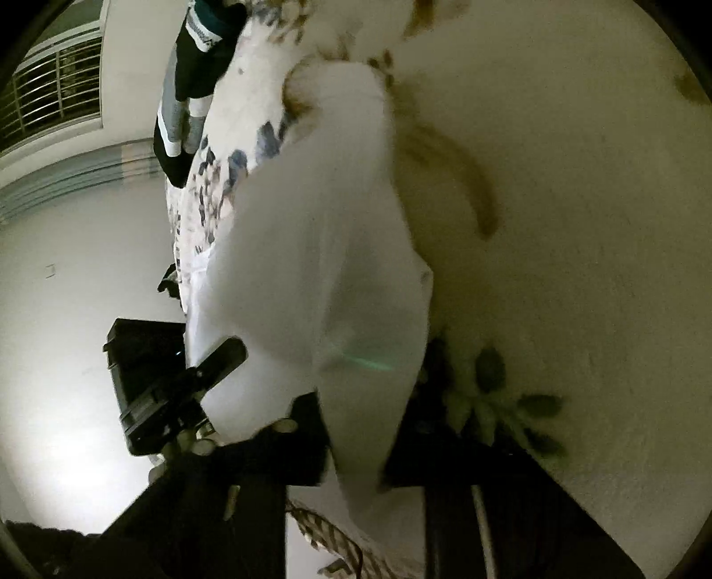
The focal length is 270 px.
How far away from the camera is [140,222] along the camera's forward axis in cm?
154.8

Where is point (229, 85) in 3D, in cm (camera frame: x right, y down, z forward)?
(-9.8, -17.2, 15.0)

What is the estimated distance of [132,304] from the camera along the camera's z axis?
150.2cm

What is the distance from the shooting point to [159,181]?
1.612 m

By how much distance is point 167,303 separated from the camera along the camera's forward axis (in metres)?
1.687

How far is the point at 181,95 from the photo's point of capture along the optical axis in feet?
0.635

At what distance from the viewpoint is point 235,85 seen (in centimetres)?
14.4

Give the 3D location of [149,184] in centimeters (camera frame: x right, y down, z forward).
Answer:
(-160.2, -91.7, 156.0)

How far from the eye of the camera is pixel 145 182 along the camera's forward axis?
153.8 centimetres

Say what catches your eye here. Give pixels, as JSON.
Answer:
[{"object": "barred window", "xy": [53, 89]}, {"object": "bed", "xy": [556, 200]}, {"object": "white garment", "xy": [321, 232]}, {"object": "black striped garment", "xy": [195, 75]}]

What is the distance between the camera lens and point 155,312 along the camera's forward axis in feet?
5.304
